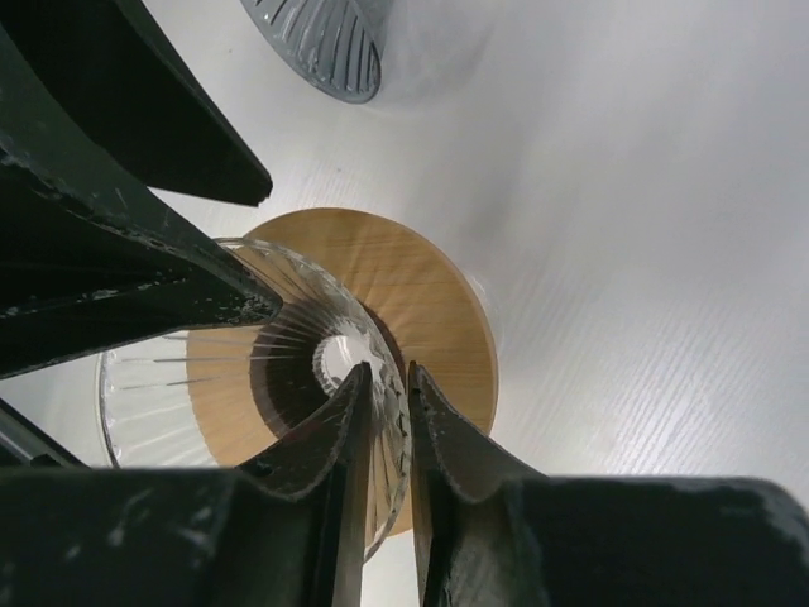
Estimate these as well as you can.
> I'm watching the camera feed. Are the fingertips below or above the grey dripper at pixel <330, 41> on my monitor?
below
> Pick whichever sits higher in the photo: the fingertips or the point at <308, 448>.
the fingertips
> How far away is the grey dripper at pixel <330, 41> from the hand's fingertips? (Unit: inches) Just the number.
10
